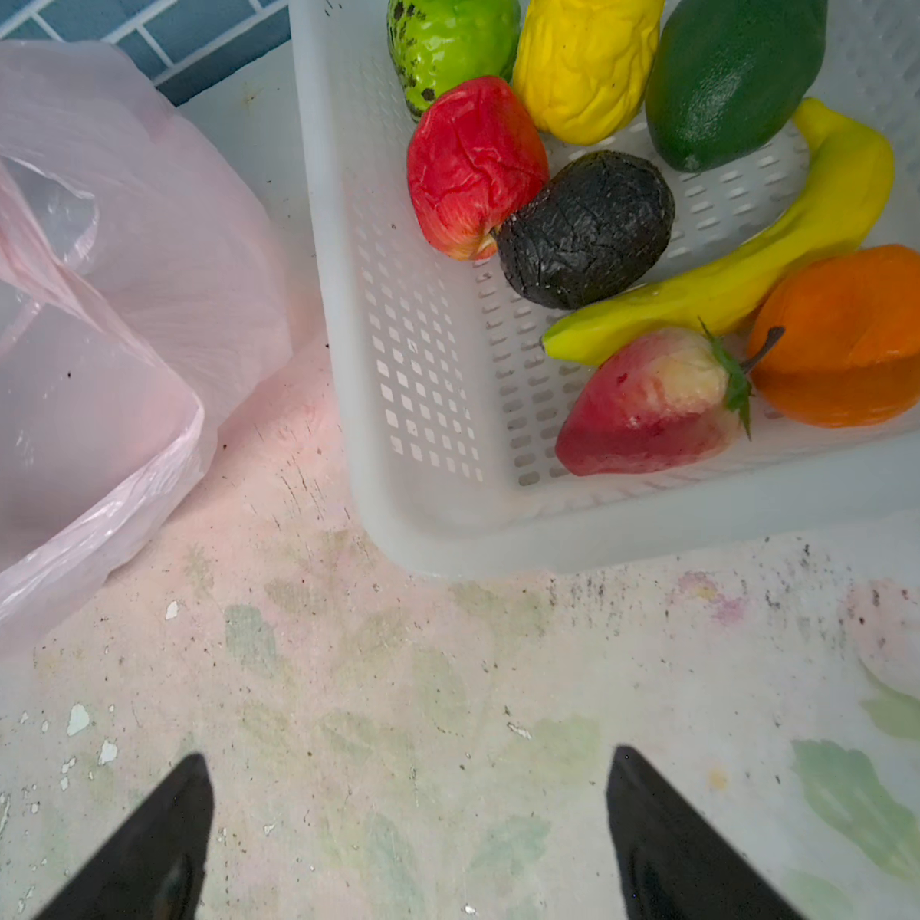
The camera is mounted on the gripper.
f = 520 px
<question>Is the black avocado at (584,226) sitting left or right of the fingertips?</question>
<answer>right</answer>
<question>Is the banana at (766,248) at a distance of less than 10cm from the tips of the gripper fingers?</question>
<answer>nope</answer>
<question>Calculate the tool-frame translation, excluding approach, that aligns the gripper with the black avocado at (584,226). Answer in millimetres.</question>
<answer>82mm to the right and 78mm up</answer>
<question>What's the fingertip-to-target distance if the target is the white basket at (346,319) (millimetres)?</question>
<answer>156mm</answer>
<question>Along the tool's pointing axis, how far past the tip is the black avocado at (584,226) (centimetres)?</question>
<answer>19cm</answer>
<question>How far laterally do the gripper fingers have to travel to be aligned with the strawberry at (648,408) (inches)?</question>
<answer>4in to the right</answer>
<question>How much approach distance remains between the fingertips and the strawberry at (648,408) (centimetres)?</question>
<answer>12cm</answer>
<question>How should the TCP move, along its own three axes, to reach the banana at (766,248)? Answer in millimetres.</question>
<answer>155mm to the right, 71mm up and 174mm forward</answer>
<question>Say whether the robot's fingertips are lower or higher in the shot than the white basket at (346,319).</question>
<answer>lower</answer>
